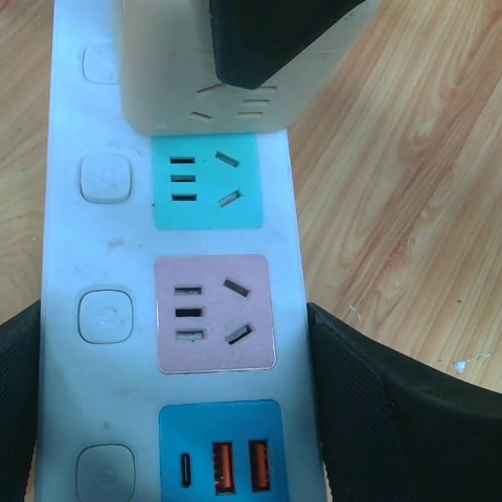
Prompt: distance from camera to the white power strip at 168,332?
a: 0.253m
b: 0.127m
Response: b

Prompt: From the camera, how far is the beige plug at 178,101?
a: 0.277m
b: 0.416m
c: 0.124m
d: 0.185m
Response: c

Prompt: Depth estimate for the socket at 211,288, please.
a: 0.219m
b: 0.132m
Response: b

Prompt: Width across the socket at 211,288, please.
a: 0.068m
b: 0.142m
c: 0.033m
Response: c

